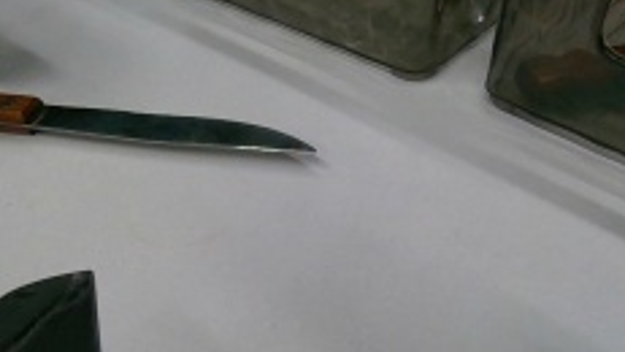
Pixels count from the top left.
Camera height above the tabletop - 13.0 centimetres.
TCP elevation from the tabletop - 4.0 centimetres.
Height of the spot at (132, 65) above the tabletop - 0.0 centimetres.
